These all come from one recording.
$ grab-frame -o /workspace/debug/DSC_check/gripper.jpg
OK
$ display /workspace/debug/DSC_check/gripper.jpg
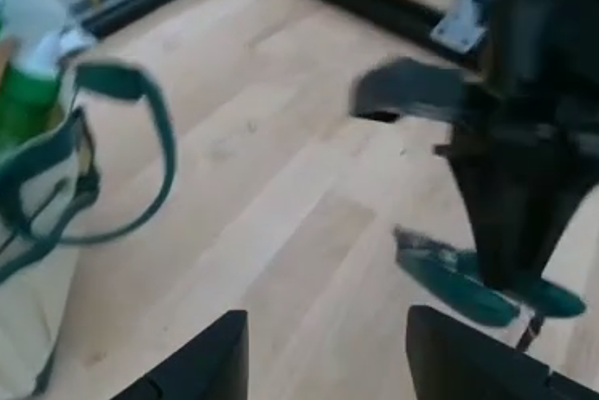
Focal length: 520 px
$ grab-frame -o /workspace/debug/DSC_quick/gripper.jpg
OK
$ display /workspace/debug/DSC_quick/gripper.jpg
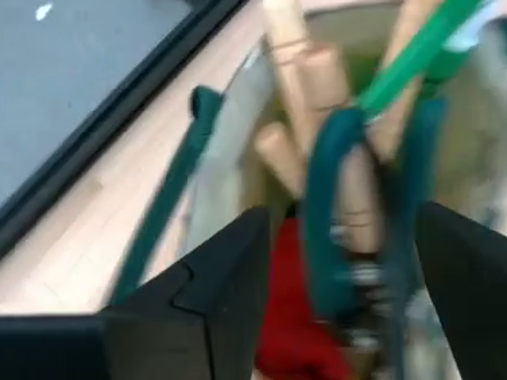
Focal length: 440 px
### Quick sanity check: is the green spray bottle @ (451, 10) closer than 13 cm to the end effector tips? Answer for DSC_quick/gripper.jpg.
Yes.

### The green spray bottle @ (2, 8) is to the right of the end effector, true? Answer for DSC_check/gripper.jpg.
No.

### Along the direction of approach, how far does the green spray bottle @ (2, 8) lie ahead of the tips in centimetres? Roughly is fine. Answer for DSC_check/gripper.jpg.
18

